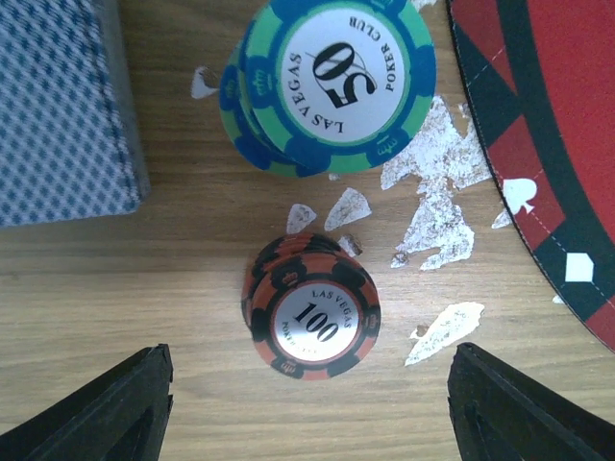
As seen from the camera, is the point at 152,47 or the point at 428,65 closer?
the point at 428,65

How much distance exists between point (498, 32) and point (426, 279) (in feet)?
0.282

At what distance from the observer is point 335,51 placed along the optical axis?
77mm

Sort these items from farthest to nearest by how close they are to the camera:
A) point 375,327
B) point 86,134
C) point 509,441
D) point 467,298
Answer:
point 467,298 → point 375,327 → point 86,134 → point 509,441

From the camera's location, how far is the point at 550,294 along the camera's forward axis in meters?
0.148

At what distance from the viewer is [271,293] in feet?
0.360

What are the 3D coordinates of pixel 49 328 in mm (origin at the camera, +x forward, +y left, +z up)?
(129, 89, -33)

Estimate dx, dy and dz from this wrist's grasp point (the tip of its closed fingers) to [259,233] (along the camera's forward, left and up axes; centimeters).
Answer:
(3.4, 1.7, 3.4)

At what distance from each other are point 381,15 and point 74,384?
15.2cm

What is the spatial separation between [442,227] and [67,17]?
12.5cm

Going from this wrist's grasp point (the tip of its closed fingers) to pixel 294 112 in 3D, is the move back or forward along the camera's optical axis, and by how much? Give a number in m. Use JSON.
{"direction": "back", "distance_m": 0.017}

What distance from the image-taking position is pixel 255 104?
77 millimetres

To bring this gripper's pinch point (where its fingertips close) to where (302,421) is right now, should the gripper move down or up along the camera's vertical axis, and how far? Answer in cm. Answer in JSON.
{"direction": "down", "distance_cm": 4.0}

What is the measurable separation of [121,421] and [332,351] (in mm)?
62

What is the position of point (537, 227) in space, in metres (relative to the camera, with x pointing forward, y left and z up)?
(0.138, -0.085, 0.003)

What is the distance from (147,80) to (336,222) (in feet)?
0.246

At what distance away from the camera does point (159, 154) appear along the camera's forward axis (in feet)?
0.391

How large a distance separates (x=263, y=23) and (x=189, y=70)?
0.049 meters

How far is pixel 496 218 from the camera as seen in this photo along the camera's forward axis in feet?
0.452

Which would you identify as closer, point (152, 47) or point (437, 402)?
point (152, 47)

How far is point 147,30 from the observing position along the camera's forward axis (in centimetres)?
11.0

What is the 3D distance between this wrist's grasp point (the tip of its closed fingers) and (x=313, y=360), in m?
0.022

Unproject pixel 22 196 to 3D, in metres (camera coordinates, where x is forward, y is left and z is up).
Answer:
(0.097, 0.074, 0.010)

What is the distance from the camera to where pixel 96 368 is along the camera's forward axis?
0.135 metres

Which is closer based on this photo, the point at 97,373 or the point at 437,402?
the point at 97,373

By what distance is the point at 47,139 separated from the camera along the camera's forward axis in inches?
3.65

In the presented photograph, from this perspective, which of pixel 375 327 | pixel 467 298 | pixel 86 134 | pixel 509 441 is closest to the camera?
pixel 509 441
